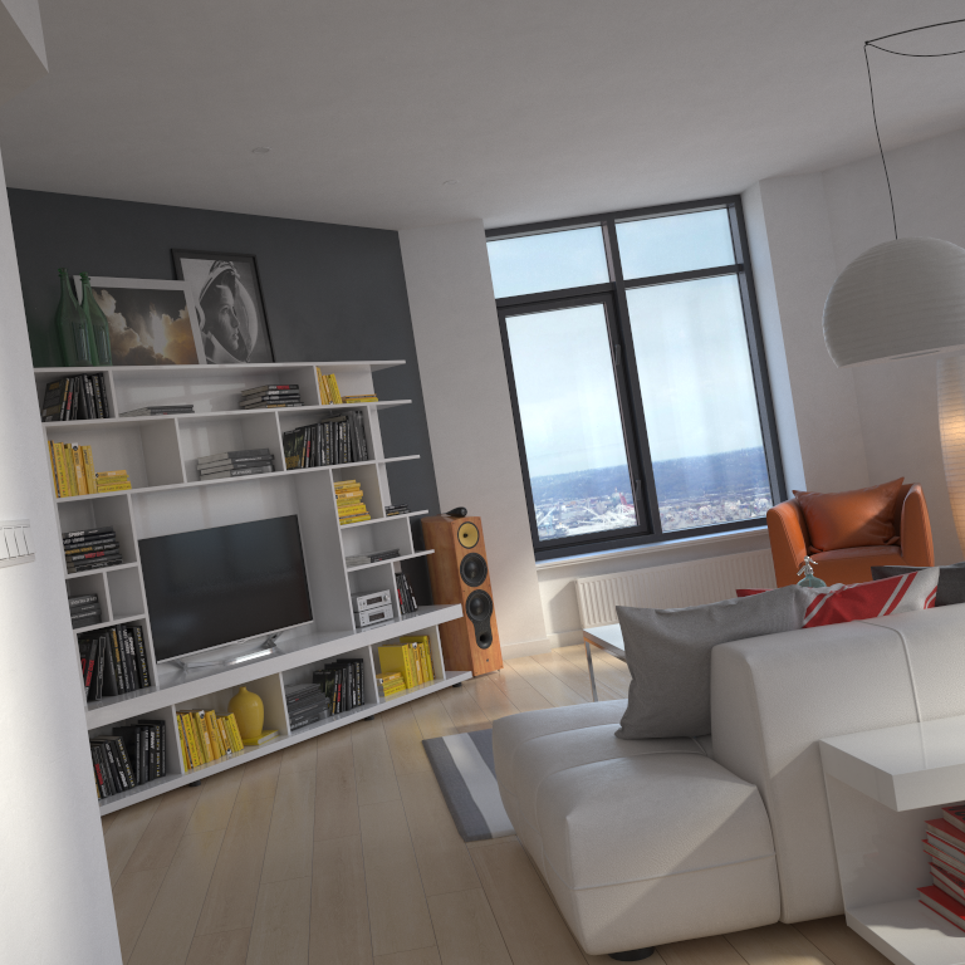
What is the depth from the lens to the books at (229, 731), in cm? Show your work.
Edge pixels: (223, 715), (234, 753)
Actual size parallel to the image plane ≈ 20.1 cm
Apparent size = sqrt((234 - 223)^2 + (753 - 715)^2) = 40 px
Focal length ≈ 1110 px
Distance = focal length * actual size / apparent size = 1110 * 20.1 / 40 = 557.8 cm
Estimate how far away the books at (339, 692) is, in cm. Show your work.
Edge pixels: (335, 664), (341, 712)
Actual size parallel to the image plane ≈ 26.9 cm
Apparent size = sqrt((341 - 335)^2 + (712 - 664)^2) = 48 px
Distance = focal length * actual size / apparent size = 1110 * 26.9 / 48 = 622.1 cm
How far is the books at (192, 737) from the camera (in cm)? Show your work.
Edge pixels: (186, 711), (195, 767)
Actual size parallel to the image plane ≈ 27.6 cm
Apparent size = sqrt((195 - 186)^2 + (767 - 711)^2) = 57 px
Distance = focal length * actual size / apparent size = 1110 * 27.6 / 57 = 537.5 cm
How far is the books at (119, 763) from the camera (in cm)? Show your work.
Edge pixels: (112, 738), (127, 788)
Actual size parallel to the image plane ≈ 24.3 cm
Apparent size = sqrt((127 - 112)^2 + (788 - 738)^2) = 52 px
Distance = focal length * actual size / apparent size = 1110 * 24.3 / 52 = 518.7 cm
